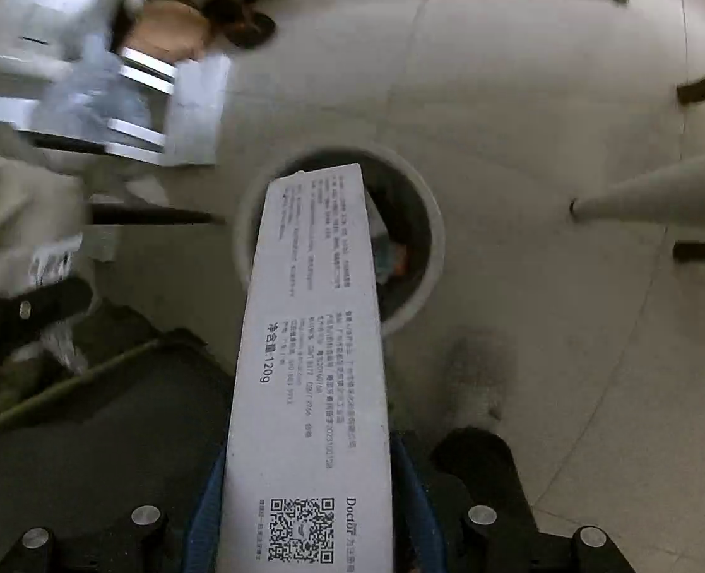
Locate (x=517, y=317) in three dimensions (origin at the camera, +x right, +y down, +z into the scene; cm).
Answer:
(28.9, 4.6, 63.7)

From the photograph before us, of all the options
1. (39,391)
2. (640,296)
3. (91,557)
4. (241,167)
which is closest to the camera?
(91,557)

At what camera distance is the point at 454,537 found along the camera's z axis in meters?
0.07

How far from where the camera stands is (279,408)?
0.11 meters

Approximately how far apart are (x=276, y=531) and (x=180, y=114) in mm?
855

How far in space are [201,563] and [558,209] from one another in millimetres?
694

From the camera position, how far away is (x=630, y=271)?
0.57 m

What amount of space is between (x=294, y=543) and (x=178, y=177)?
0.85 metres

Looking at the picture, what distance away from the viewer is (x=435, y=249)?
41.9 centimetres

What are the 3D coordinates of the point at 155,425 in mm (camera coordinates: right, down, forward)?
(-320, 221, 545)

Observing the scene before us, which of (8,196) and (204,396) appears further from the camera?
(204,396)

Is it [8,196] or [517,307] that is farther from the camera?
[517,307]

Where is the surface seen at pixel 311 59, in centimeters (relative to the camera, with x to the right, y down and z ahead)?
(-6.9, -45.9, 68.0)

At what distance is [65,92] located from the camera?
564 millimetres

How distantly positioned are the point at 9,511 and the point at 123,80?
2.587ft

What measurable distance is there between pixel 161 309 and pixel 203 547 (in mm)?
852

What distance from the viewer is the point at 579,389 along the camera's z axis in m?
0.62

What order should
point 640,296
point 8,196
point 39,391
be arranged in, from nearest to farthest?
1. point 8,196
2. point 39,391
3. point 640,296

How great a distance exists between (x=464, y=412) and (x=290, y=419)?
556 millimetres

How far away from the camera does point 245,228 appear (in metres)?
0.47

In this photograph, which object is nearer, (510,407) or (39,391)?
(39,391)

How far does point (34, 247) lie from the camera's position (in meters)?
0.33

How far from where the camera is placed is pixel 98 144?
0.65 m
